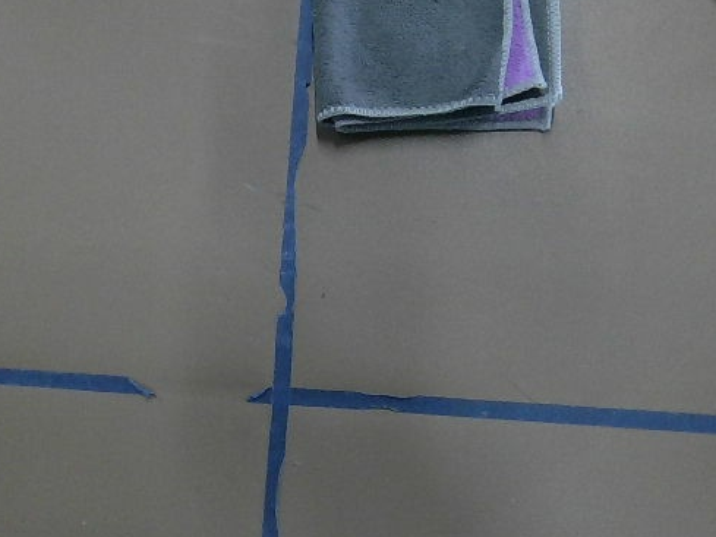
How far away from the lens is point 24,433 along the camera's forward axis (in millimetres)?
394

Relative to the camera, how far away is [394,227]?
38.1 cm

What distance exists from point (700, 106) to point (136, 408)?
35.6cm

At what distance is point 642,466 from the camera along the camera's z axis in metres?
0.35

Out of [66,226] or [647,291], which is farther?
[66,226]

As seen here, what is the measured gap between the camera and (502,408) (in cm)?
36.5

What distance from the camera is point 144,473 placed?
1.259 ft

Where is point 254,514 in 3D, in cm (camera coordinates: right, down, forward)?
(-5.8, 13.7, 37.4)

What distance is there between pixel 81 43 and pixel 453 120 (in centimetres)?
23.0

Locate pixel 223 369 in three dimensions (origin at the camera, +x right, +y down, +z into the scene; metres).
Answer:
(-0.077, 0.058, 0.384)

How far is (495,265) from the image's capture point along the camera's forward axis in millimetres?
373

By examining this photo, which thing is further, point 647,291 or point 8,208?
point 8,208

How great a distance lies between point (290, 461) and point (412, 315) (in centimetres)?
10.6

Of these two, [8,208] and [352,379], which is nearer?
[352,379]

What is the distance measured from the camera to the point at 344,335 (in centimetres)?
37.8

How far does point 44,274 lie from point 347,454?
20.8 cm

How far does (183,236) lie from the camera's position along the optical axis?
39.4cm

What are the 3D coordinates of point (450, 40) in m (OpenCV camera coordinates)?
(0.050, -0.125, 0.373)

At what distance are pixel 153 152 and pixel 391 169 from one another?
0.14m

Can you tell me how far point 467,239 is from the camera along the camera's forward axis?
1.232ft

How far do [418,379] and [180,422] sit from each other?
137mm
